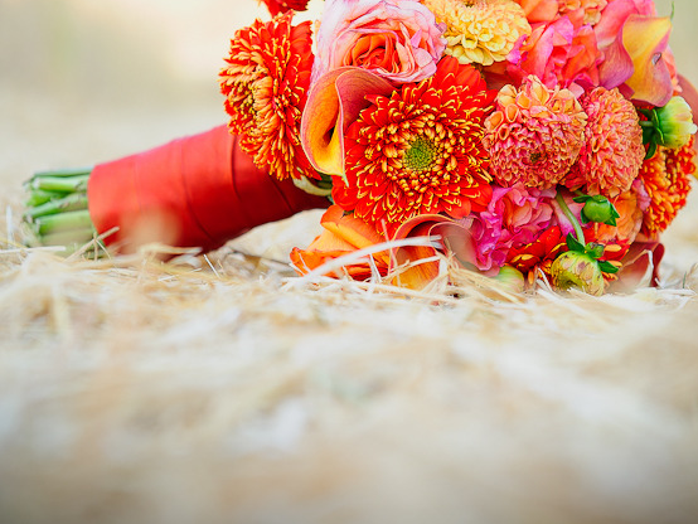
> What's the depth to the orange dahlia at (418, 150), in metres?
Roughly 0.388 metres.
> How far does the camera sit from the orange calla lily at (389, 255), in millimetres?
Roughly 408 millimetres.
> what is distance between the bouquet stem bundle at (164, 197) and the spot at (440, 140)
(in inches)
Roughly 6.9 inches.
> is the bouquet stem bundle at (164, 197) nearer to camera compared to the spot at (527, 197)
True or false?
False.
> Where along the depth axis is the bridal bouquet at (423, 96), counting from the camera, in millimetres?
Roughly 382 millimetres.
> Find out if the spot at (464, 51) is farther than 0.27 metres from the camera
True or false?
True.
